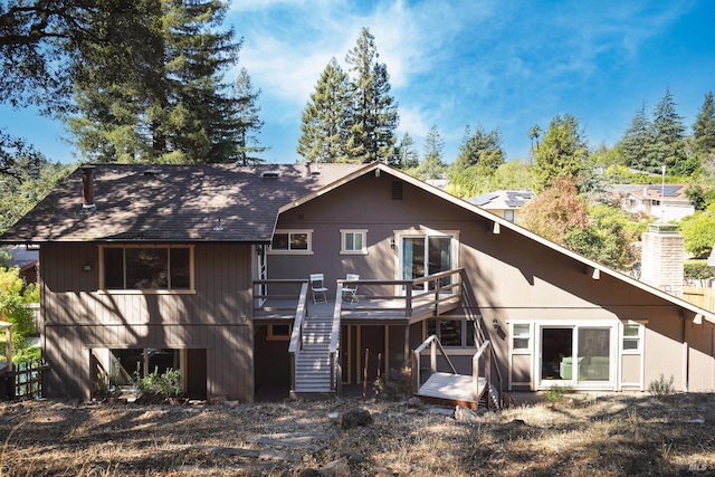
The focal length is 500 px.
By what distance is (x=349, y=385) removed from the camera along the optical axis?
13.5 m

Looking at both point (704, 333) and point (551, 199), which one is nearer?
point (704, 333)

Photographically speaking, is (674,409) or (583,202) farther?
(583,202)

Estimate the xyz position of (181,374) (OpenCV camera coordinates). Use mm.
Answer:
(-4428, 3430, 12656)

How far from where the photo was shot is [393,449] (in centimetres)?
622

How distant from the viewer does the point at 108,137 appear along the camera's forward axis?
24.6 metres

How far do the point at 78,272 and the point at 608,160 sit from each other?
255 ft

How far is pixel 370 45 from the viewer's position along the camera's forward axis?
41.4 metres

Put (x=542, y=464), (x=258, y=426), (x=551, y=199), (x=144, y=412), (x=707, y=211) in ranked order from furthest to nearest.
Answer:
(x=707, y=211)
(x=551, y=199)
(x=144, y=412)
(x=258, y=426)
(x=542, y=464)

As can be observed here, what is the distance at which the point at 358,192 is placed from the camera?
13.7 m

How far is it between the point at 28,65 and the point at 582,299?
14.4m

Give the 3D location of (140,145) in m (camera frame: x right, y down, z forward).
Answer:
(-10.69, -4.56, 24.73)

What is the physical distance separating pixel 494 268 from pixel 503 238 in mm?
838

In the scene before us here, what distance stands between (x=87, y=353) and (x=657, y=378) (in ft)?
47.0

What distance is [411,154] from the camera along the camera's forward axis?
7894 cm

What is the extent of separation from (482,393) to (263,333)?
6270 millimetres

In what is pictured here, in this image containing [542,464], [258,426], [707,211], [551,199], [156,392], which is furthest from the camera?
[707,211]

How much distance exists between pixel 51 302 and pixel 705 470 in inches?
498

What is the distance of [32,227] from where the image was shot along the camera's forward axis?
11570 millimetres

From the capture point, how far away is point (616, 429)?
276 inches

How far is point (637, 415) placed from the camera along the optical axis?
331 inches

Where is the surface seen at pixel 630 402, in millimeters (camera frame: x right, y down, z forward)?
(5439, 3270, 10016)
